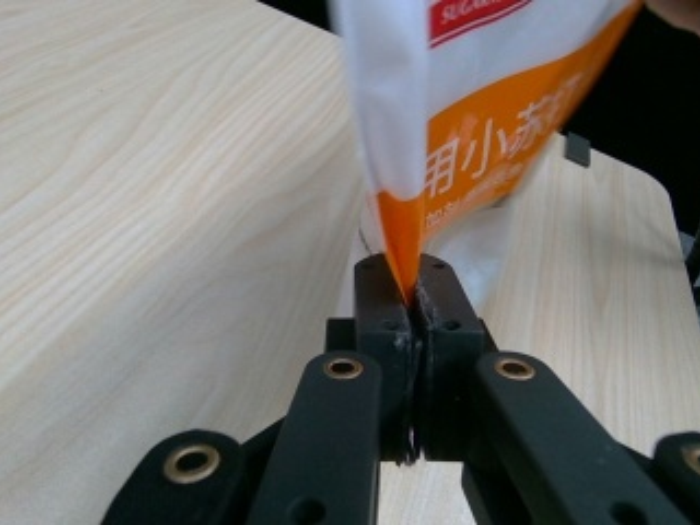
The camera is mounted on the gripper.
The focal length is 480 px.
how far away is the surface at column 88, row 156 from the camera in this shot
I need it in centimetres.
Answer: Around 24.3 centimetres
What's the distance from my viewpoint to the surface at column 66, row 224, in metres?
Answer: Around 0.211 metres
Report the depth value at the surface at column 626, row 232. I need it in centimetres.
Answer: Around 33.0 centimetres
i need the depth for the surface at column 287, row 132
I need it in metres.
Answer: Around 0.304 metres
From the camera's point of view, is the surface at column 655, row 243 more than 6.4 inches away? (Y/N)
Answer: Y
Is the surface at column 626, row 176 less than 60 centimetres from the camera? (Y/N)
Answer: Y
